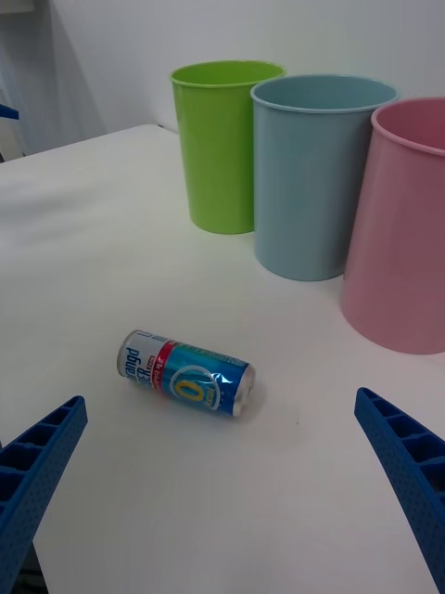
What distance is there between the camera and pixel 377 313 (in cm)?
39.3

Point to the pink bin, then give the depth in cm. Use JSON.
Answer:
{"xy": [402, 223], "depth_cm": 32.0}

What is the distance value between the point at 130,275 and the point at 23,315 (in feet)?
0.495

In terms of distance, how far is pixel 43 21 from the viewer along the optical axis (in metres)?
1.350

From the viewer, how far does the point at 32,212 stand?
68.9cm

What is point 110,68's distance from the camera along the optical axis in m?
1.115

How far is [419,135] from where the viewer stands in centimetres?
37.8

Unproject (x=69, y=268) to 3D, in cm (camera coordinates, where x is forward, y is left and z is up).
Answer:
(55.1, 22.7, 4.7)

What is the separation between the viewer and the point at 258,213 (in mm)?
492

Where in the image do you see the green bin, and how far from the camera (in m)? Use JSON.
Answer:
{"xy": [222, 139], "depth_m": 0.494}

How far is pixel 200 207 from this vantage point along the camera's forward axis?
0.587 metres

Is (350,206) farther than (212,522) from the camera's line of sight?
Yes

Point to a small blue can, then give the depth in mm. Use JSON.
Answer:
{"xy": [185, 372], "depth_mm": 346}

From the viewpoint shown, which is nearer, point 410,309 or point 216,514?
point 216,514

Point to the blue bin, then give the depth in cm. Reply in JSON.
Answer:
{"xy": [313, 172], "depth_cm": 39.7}

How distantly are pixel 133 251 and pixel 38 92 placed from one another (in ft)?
5.557

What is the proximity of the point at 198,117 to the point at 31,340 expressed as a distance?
1.177ft

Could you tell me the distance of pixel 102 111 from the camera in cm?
130.6

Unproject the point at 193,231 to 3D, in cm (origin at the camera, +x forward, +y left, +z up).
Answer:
(61.1, 4.2, 11.4)

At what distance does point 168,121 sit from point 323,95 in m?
0.641

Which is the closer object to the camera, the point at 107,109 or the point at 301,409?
the point at 301,409
